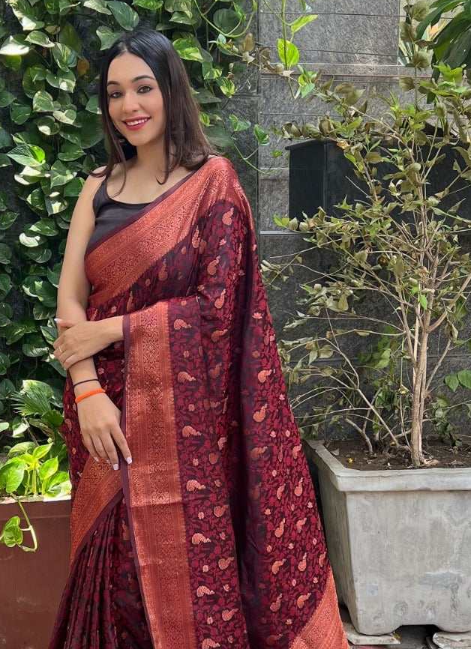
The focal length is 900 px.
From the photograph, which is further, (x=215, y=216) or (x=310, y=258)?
(x=310, y=258)

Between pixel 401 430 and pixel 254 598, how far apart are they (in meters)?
1.06

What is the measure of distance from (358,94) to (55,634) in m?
1.61

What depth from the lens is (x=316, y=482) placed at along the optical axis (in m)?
2.98

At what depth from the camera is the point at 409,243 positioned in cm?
262

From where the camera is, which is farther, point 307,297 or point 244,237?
point 307,297

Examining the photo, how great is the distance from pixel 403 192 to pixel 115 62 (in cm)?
97

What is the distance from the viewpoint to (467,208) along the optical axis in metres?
2.95

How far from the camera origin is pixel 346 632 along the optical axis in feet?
8.55

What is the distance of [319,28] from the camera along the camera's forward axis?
10.5 feet

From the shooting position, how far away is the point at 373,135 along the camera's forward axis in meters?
2.80

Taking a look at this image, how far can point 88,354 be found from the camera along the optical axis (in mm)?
1918

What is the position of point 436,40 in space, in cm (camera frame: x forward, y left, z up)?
(282, -61, 86)

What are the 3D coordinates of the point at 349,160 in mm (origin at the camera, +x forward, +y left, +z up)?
(2710, -336, 483)

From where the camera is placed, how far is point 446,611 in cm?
260

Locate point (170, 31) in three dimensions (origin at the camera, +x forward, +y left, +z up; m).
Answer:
(2.73, 0.19, 0.87)

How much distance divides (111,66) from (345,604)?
1.72 m

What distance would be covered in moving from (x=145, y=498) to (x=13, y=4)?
1.56 m

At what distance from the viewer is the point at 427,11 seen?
2.60 m

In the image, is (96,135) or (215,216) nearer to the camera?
(215,216)

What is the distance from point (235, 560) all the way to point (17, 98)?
158 centimetres
